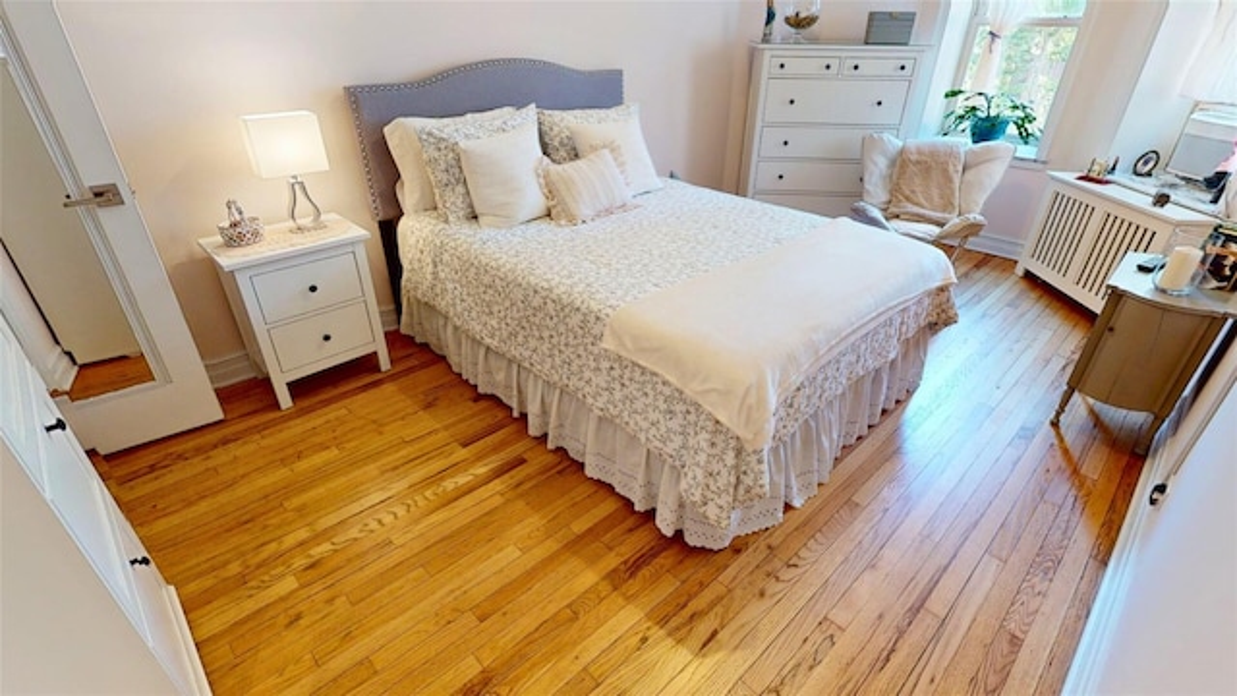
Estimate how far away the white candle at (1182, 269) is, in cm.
194.5
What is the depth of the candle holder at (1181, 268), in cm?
195.7
